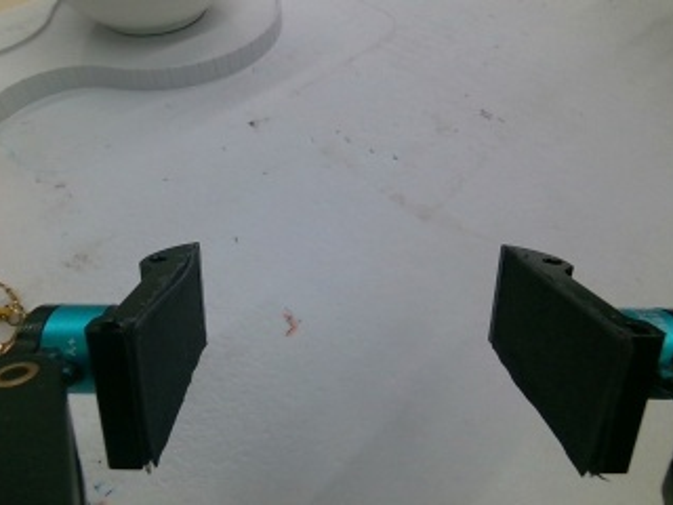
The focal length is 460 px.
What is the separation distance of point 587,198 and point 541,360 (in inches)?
7.77

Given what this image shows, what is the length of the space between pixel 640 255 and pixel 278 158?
0.191 meters

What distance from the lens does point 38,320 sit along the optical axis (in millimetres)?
75

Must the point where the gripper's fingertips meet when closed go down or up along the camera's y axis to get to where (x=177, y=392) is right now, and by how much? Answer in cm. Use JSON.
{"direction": "down", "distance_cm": 1.9}

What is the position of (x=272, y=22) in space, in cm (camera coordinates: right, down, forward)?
(-4.6, -16.5, 32.2)

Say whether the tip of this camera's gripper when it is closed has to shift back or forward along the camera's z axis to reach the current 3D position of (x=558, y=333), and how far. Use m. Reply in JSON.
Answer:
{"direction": "back", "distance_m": 0.030}

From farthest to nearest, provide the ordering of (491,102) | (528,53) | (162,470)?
(528,53) > (491,102) > (162,470)

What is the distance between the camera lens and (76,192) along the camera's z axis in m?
0.233

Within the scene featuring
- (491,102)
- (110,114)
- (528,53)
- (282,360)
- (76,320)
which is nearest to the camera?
(76,320)

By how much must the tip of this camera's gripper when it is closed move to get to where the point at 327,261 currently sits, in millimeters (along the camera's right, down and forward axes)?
(-7, -3, 104)

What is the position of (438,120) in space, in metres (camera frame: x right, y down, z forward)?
(0.062, -0.081, 0.286)

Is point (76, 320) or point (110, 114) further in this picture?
point (110, 114)

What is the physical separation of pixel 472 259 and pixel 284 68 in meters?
0.185

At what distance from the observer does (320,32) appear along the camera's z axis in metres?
0.341

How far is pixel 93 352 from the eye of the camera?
0.221 feet

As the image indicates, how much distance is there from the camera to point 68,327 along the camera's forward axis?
0.074 meters

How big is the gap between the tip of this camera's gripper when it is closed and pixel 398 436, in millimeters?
88

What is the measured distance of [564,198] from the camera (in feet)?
0.829

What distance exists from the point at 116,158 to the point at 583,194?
259 millimetres

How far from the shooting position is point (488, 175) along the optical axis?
26.0cm

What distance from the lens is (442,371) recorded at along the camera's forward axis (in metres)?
0.190

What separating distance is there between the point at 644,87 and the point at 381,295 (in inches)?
9.98

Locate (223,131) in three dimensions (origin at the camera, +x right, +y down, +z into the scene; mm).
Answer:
(-68, -72, 268)

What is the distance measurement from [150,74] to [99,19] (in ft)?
0.160

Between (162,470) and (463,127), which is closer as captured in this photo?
(162,470)

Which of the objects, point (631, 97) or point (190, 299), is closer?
point (190, 299)

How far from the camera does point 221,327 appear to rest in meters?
0.194
